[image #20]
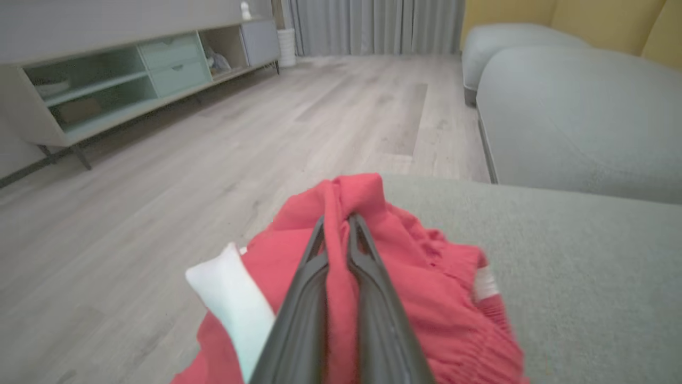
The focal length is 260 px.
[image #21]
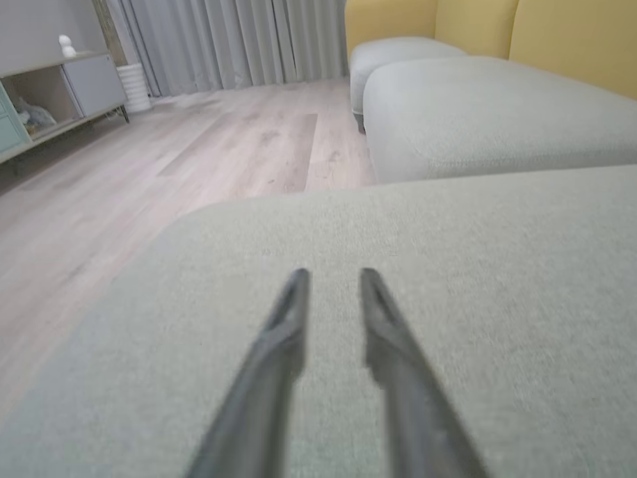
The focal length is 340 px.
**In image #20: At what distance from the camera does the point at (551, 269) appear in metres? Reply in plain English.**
The distance between the lens and the point at (551, 269) is 0.198 m.

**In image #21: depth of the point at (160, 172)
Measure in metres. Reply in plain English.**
Relative to the camera, the point at (160, 172) sits at a depth of 1.648 m.

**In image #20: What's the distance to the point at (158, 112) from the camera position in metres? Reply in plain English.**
The point at (158, 112) is at a depth of 1.894 m.

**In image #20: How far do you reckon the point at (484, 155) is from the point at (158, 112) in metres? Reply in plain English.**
The direct distance between the point at (484, 155) and the point at (158, 112) works out to 2.172 m.

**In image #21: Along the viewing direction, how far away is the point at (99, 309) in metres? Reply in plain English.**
From the lens, the point at (99, 309) is about 0.295 m away.

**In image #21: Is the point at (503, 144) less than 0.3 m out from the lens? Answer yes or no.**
no

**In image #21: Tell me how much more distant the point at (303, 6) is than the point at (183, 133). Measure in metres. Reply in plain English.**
The point at (303, 6) is more remote from the camera than the point at (183, 133) by 0.912 m.

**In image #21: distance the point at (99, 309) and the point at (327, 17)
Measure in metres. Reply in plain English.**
Measured point to point, the point at (99, 309) and the point at (327, 17) are 3.567 m apart.

